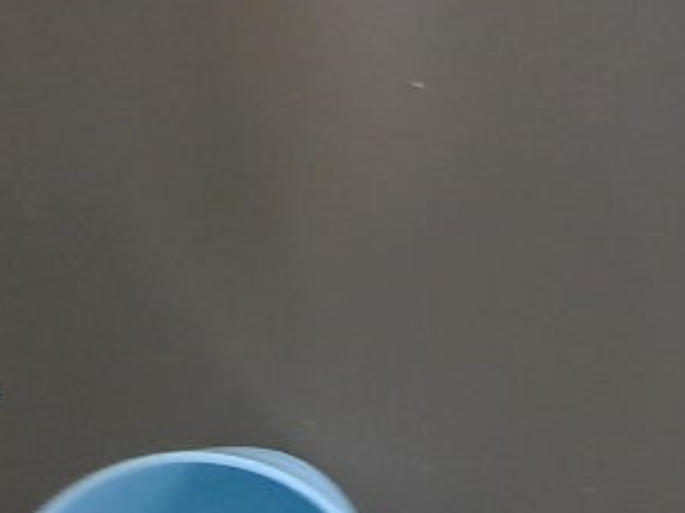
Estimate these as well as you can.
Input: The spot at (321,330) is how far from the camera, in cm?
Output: 28.0cm
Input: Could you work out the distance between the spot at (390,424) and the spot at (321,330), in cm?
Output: 3.0cm
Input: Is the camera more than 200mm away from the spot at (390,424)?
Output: yes
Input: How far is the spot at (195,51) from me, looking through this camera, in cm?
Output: 28.7cm
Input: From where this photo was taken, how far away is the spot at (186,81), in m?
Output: 0.286m
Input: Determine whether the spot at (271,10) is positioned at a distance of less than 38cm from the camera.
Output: yes
